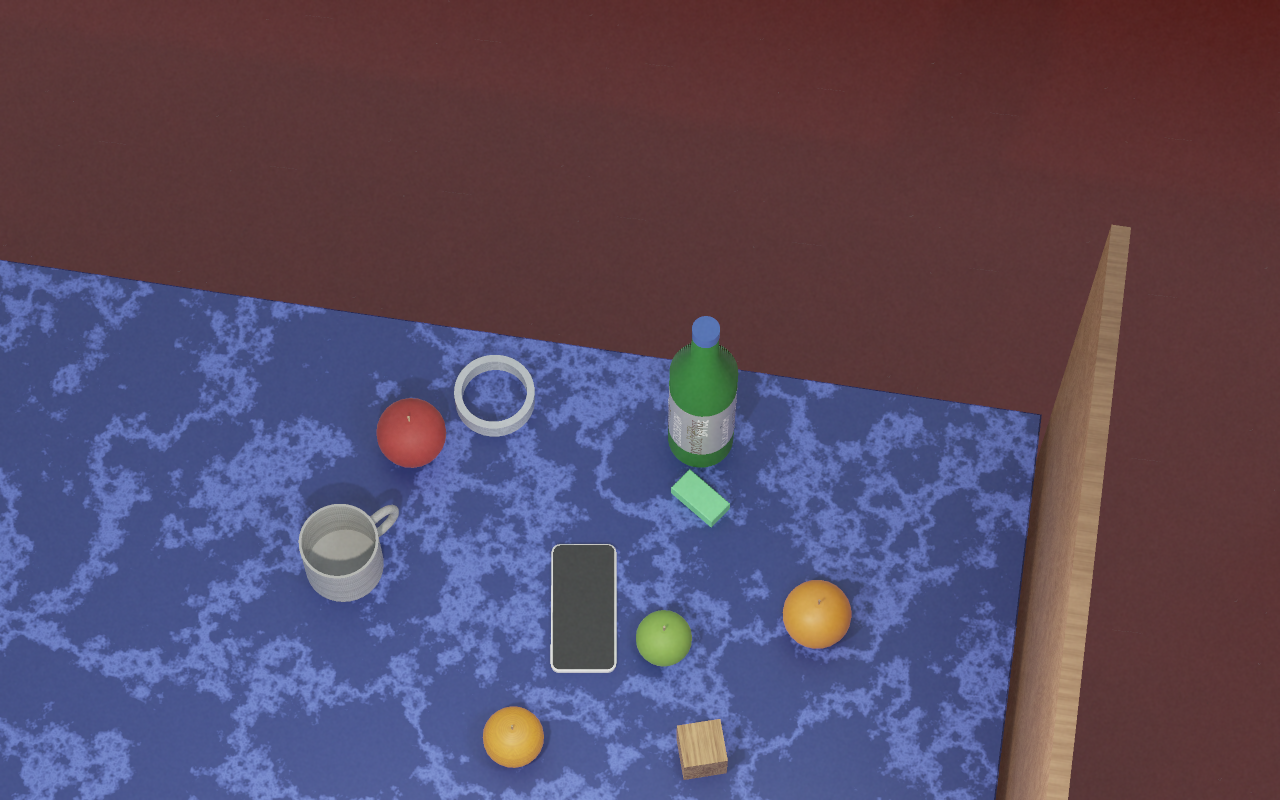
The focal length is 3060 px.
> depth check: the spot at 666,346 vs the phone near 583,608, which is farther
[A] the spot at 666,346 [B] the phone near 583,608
[A] the spot at 666,346
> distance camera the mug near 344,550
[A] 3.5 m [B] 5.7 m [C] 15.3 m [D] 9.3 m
[A] 3.5 m
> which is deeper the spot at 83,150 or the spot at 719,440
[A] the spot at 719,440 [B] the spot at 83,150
[B] the spot at 83,150
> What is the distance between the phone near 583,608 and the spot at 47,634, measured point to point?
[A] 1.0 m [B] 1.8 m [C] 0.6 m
[C] 0.6 m
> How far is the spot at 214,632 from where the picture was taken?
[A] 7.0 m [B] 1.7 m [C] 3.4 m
[C] 3.4 m
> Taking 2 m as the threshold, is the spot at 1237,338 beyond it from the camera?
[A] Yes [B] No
[A] Yes
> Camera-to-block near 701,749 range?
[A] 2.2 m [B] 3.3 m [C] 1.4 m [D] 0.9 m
[B] 3.3 m
